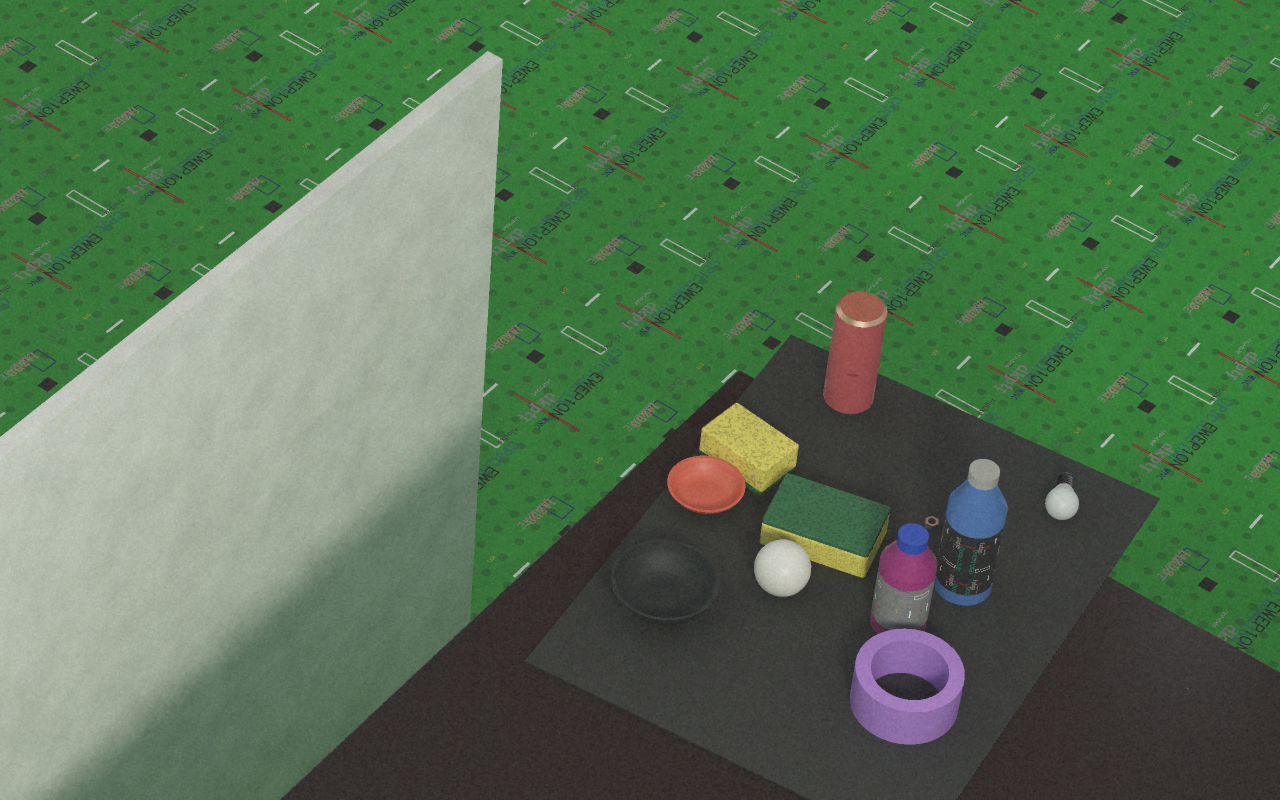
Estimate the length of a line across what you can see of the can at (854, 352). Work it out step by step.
Real size ≈ 5.1 cm
Opposite edges: (830, 349), (879, 356)
Size in pixels = √((879 − 830)² + (356 − 349)²) = 49 px
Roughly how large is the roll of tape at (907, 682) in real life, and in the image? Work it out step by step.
Real size ≈ 11.6 cm
Opposite edges: (895, 742), (918, 630)
Size in pixels = √((918 − 895)² + (742 − 630)²) = 114 px
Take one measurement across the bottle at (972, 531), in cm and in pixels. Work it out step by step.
Real size ≈ 5.8 cm
Opposite edges: (943, 526), (1001, 537)
Size in pixels = √((1001 − 943)² + (537 − 526)²) = 59 px
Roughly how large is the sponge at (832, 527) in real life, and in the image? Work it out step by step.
Real size ≈ 11.8 cm
Opposite edges: (769, 506), (880, 543)
Size in pixels = √((880 − 769)² + (543 − 506)²) = 117 px
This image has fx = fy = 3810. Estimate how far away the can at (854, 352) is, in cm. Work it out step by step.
Depth = focal length × real size / size in pixels = 3810 × 5.1 / 49 = 396.6 cm
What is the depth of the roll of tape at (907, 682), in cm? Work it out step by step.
Depth = focal length × real size / size in pixels = 3810 × 11.6 / 114 = 387.7 cm
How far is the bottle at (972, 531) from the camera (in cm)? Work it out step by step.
Depth = focal length × real size / size in pixels = 3810 × 5.8 / 59 = 374.5 cm
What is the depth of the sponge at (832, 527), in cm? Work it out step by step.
Depth = focal length × real size / size in pixels = 3810 × 11.8 / 117 = 384.3 cm
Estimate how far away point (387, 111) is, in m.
5.43
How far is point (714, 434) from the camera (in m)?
3.89
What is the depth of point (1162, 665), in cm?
376.9
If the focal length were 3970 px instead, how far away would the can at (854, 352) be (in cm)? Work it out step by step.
Depth = focal length × real size / size in pixels = 3970 × 5.1 / 49 = 413.2 cm
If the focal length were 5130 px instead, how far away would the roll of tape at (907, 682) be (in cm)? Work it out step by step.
Depth = focal length × real size / size in pixels = 5130 × 11.6 / 114 = 522.0 cm
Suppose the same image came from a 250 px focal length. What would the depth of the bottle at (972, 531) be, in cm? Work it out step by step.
Depth = focal length × real size / size in pixels = 250 × 5.8 / 59 = 24.6 cm
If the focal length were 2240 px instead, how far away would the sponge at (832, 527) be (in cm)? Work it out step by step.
Depth = focal length × real size / size in pixels = 2240 × 11.8 / 117 = 225.9 cm
